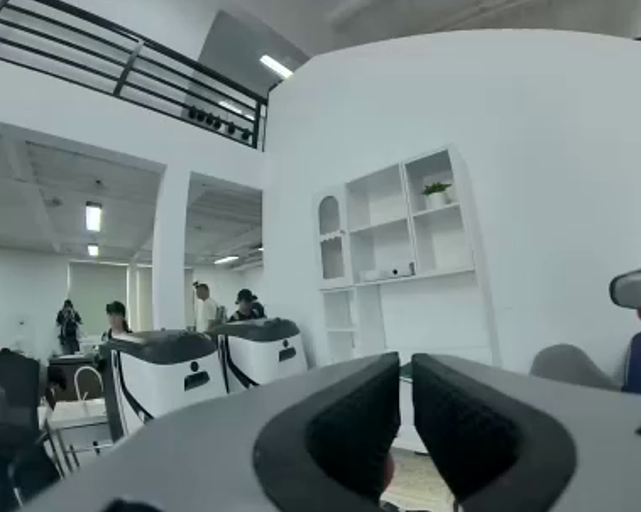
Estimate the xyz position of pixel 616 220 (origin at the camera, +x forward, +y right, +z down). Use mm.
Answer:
(650, 1328, -126)

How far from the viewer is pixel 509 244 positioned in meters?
1.045

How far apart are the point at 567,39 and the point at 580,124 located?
64.3 cm

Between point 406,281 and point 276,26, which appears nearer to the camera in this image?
point 406,281

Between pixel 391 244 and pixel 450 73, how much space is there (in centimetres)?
124.9

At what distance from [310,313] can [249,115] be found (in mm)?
2493

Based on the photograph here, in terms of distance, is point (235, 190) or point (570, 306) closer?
point (570, 306)

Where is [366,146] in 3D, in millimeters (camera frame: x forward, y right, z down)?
(1768, 310, -818)

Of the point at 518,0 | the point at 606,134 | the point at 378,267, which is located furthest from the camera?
the point at 518,0

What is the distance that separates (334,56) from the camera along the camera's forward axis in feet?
7.174

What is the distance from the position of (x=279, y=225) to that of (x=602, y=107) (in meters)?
2.616

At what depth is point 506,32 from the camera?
3.220 ft

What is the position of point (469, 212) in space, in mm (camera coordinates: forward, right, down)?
(1019, 676, -197)

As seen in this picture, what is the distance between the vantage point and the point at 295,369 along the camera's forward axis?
184.6cm

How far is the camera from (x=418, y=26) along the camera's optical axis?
3.221 metres

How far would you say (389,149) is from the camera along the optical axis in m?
1.611

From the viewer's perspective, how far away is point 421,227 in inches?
50.22

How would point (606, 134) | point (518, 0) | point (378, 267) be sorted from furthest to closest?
point (518, 0)
point (378, 267)
point (606, 134)

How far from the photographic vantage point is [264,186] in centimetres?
276.9

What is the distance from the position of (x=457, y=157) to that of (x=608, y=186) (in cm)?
79.5

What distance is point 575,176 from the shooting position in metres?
0.786

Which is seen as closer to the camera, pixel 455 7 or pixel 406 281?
pixel 406 281

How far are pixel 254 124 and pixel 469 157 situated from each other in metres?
2.625
